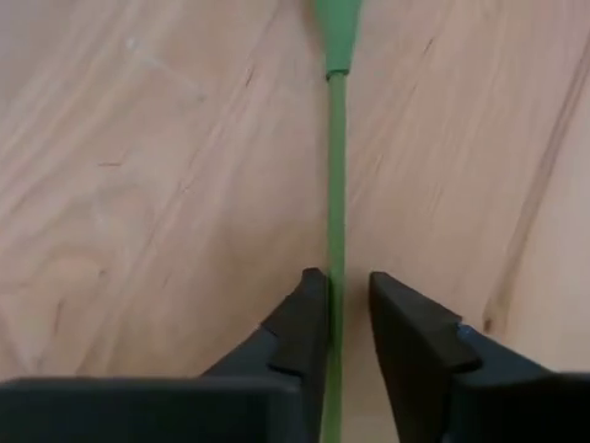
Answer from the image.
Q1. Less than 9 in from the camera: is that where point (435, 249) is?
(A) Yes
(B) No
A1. A

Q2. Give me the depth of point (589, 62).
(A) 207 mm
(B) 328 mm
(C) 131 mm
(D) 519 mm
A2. C

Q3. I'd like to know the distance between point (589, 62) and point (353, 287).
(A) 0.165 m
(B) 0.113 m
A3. B

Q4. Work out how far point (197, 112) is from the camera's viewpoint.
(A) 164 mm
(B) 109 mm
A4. B

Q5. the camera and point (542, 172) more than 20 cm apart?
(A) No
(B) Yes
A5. A

